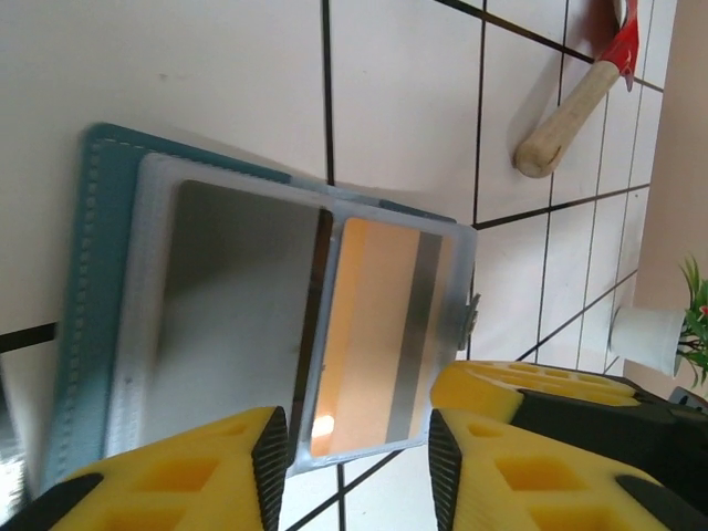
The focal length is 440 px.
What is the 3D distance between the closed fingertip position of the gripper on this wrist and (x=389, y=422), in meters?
0.089

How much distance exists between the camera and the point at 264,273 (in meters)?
0.127

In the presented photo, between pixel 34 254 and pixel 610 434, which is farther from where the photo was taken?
pixel 610 434

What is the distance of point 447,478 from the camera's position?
82 millimetres

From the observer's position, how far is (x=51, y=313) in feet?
0.322

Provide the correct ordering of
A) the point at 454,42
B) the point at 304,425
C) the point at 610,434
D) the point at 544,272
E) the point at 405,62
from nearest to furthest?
the point at 610,434, the point at 304,425, the point at 405,62, the point at 454,42, the point at 544,272

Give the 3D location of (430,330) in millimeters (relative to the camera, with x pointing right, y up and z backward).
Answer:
(34, -26, -186)

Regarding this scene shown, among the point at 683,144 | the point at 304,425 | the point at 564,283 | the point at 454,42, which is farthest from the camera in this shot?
the point at 683,144

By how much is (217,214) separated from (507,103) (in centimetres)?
18.2

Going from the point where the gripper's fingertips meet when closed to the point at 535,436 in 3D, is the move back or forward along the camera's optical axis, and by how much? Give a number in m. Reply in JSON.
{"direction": "back", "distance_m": 0.018}

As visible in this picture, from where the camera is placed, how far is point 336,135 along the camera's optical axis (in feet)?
0.494

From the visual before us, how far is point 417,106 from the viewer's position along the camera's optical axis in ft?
0.587

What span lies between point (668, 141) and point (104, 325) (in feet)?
2.053

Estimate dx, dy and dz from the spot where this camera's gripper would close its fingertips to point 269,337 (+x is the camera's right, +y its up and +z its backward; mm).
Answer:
(-26, 13, -38)

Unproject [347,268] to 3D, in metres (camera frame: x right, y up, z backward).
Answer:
(-0.001, 0.000, -0.149)

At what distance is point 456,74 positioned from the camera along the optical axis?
7.64 inches

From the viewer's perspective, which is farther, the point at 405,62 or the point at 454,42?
the point at 454,42

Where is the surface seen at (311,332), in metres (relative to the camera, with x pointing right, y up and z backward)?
(-0.013, -0.021, -0.143)

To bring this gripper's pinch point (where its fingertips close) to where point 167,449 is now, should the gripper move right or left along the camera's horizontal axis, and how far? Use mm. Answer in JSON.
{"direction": "left", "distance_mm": 32}

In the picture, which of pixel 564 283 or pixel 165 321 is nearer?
pixel 165 321

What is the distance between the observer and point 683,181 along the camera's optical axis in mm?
519

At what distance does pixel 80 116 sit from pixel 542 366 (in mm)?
167

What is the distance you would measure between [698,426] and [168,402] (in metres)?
0.136

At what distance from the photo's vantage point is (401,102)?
171 millimetres

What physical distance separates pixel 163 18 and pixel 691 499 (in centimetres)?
17.7

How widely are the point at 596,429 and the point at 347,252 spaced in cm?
8.9

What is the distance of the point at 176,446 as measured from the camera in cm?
7.3
